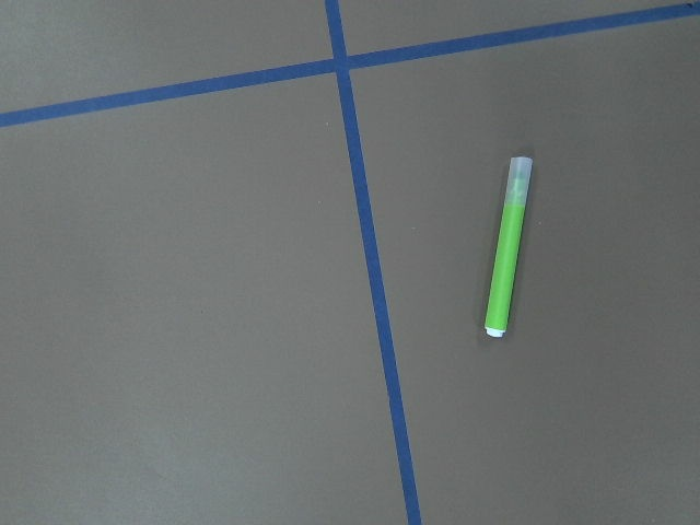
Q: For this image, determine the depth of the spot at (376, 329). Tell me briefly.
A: 0.390 m.
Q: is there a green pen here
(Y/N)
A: Y
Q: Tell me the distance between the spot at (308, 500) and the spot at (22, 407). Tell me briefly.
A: Estimated: 0.234 m.
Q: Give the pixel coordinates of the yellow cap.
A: I can't find the yellow cap in this picture.
